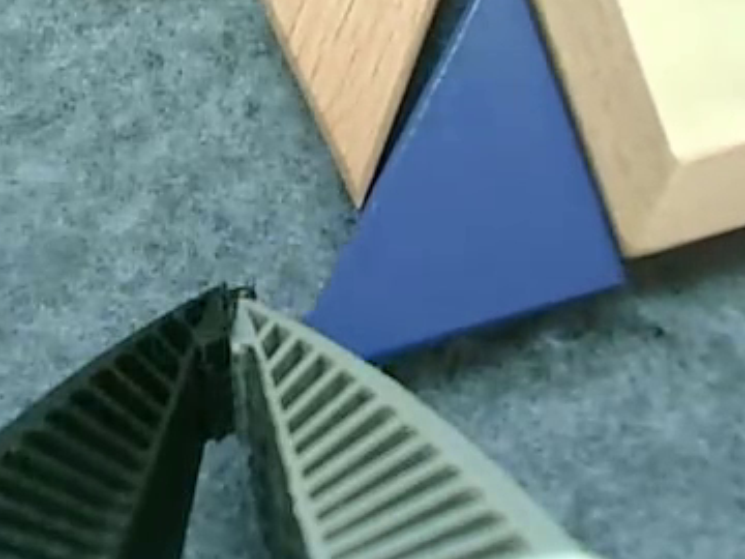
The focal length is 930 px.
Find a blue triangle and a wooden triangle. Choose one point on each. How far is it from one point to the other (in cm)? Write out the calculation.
Blue triangle: at (483, 228), depth ≈ 12.0 cm
Wooden triangle: at (350, 7), depth ≈ 12.5 cm
Difference across the image ≈ 3.4 cm
Depth difference = 12.5 - 12.0 = 0.5 cm
Total distance = √(difference across the image² + depth difference²) = √(3.4² + 0.5²) = 3.4 cm
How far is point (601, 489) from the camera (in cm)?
12.5
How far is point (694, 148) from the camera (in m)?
0.122
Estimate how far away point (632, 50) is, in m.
0.120
